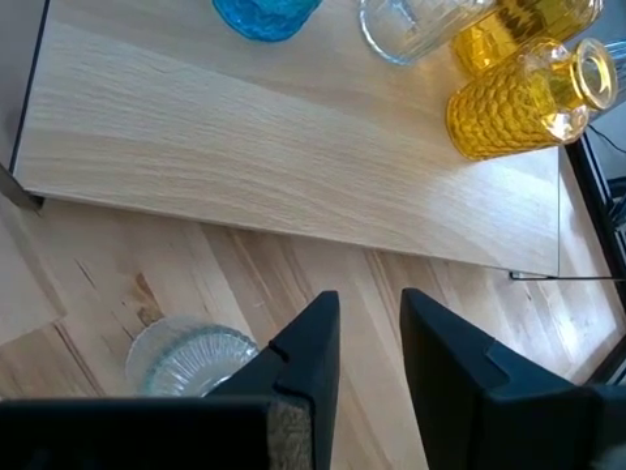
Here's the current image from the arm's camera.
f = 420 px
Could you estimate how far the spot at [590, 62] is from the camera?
25.1 centimetres.

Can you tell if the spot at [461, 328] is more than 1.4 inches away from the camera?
Yes.

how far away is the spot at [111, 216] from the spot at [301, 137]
I'd say 12.4 centimetres.

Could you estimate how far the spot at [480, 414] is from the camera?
6.0 centimetres.

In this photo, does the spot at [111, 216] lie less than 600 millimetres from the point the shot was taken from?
Yes.

